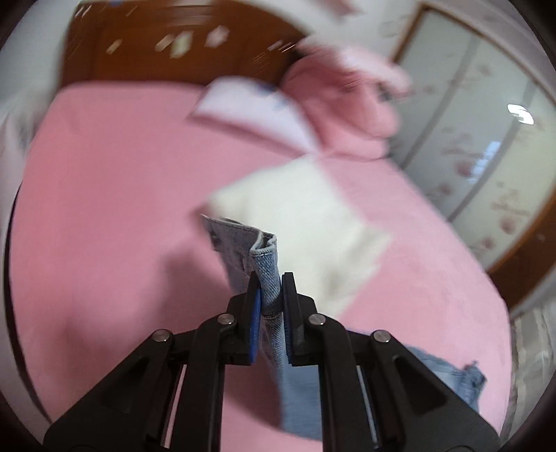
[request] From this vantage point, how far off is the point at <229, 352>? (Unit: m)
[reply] 0.064 m.
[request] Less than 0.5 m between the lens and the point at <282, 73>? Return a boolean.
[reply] False
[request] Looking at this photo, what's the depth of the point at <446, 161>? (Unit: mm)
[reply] 1633 mm.
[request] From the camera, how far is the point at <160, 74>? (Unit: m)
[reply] 0.895 m.
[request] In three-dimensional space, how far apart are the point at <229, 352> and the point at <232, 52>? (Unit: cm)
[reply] 149.5 cm.
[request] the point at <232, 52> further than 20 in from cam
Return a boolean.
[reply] True
